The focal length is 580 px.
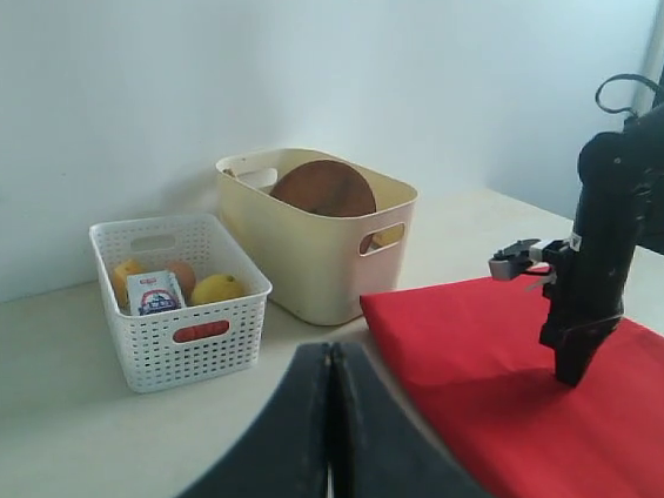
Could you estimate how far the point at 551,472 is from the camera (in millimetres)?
482

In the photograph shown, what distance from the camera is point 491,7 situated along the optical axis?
0.963 m

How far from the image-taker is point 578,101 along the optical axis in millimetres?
1254

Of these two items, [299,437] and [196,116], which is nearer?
[299,437]

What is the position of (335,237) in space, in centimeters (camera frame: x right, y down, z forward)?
(0.4, -1.2, 61.8)

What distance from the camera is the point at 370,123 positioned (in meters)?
0.908

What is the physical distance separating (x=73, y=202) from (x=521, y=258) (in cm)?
49.9

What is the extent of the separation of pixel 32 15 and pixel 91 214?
224 millimetres

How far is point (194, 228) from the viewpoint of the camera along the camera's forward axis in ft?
2.396

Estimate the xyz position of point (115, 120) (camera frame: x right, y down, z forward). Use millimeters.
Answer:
(-248, -148, 661)

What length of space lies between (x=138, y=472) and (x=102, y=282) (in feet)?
0.699

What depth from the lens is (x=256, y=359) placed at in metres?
0.599

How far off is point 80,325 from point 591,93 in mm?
1140

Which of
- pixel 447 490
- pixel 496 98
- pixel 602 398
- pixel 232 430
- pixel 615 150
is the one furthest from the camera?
pixel 496 98

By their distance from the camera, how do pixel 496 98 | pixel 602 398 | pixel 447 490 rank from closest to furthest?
pixel 447 490 → pixel 602 398 → pixel 496 98

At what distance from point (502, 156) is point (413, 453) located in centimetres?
115.9

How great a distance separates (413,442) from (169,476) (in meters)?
0.439

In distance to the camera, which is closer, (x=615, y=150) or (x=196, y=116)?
(x=615, y=150)

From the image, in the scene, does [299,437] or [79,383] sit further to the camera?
[79,383]

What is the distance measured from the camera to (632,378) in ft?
1.995

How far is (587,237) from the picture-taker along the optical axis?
1.652 ft

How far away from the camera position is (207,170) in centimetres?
76.0

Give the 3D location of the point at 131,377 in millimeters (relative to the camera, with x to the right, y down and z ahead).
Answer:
(-187, 120, 545)
